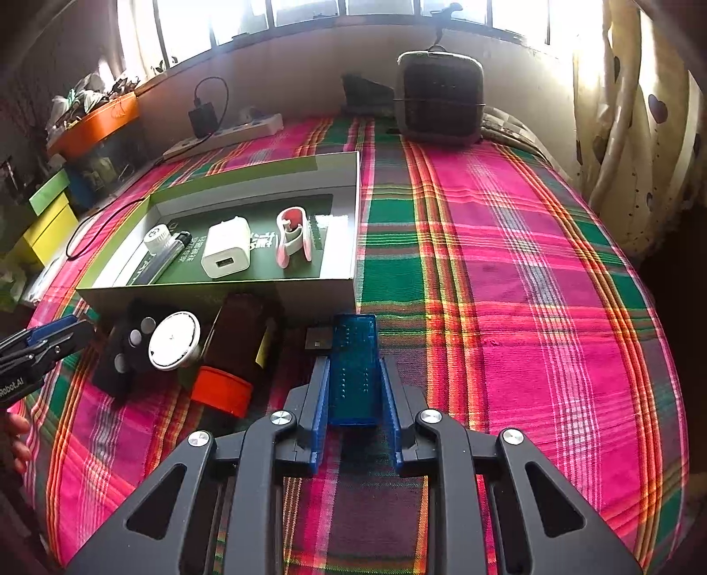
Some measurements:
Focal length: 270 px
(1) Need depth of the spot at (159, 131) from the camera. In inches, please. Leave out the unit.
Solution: 18.0
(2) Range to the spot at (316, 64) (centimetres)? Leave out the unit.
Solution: 37.3
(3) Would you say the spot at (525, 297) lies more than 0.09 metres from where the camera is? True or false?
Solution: True.
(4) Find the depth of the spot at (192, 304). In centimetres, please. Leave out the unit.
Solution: 13.9
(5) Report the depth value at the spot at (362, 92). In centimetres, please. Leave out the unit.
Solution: 39.9
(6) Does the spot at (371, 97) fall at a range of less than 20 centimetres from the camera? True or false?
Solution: False.
